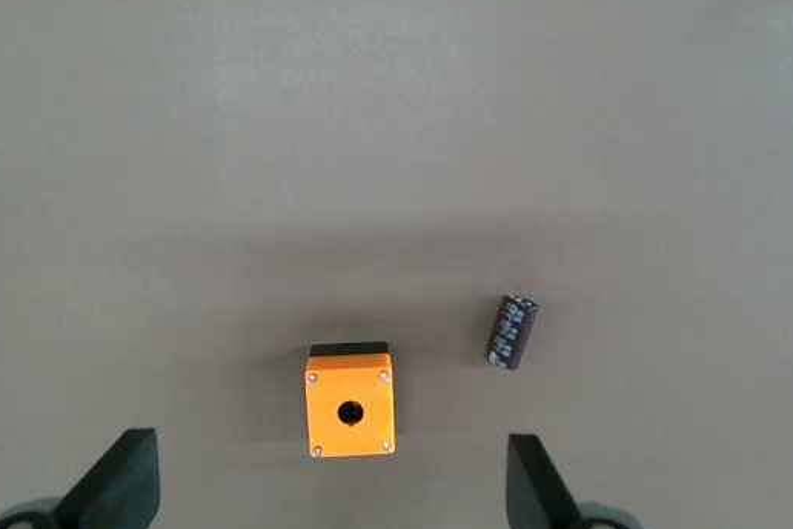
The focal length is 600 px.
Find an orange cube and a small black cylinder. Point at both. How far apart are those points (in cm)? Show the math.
Orange cube: at (349, 402), depth ≈ 50.9 cm
Small black cylinder: at (512, 329), depth ≈ 53.3 cm
Difference across the image ≈ 15.6 cm
Depth difference = 53.3 − 50.9 = 2.4 cm
Straight-line distance = √(difference across the image² + depth difference²) = √(15.6² + 2.4²) = 15.8 cm
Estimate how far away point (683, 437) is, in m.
0.579
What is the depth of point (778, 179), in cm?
53.9
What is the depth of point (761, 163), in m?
0.536
